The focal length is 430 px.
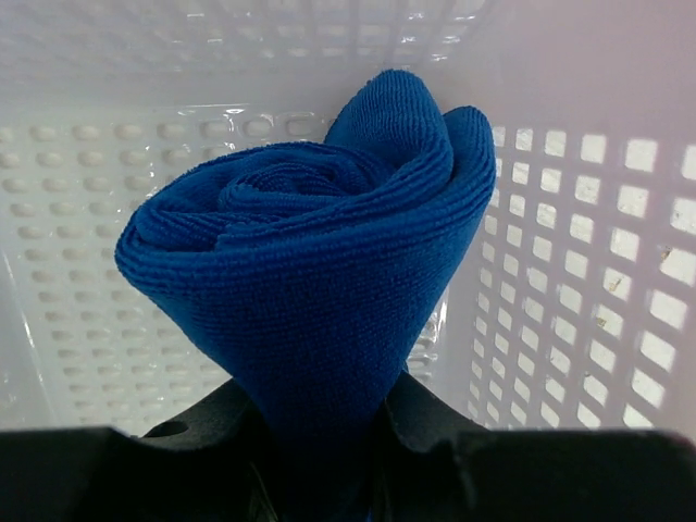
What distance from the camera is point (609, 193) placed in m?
0.098

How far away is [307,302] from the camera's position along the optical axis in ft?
0.225

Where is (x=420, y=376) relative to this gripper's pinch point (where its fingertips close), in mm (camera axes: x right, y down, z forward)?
(39, 29, 52)

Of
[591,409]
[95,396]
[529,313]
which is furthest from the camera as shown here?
[95,396]

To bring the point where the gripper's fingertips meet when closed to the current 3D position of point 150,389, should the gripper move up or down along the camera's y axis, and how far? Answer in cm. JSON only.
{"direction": "down", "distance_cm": 3.6}

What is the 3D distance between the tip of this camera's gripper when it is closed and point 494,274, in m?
0.062

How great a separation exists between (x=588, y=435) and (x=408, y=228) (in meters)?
0.044

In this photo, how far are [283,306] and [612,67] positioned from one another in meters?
0.082

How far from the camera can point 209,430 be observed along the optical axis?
0.225ft

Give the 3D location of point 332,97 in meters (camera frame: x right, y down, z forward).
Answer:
(-0.008, -0.061, 0.154)

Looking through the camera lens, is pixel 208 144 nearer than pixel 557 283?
No

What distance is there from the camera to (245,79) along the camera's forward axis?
0.152 metres

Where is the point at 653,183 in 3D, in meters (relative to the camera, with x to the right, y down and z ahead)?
(0.062, -0.017, 0.087)

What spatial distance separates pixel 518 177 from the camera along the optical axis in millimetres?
131

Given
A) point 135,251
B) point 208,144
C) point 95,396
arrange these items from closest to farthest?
point 135,251 → point 208,144 → point 95,396

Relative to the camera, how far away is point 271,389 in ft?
0.254

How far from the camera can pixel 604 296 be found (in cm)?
10.5

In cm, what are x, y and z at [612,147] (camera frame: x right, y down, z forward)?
(5.8, -2.6, 9.4)

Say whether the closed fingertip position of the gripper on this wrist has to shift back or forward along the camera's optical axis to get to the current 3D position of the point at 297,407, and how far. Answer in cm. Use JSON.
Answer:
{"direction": "back", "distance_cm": 6.9}

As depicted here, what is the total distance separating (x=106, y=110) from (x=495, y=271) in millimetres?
154

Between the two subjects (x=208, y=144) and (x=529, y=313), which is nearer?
(x=529, y=313)

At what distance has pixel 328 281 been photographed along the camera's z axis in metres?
0.068

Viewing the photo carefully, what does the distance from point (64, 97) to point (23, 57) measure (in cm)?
1.7

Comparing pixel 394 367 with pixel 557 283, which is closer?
pixel 394 367

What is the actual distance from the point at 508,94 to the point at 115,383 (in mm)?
207

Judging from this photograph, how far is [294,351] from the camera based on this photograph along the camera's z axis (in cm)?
7.3

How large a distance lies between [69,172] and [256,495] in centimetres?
15.2
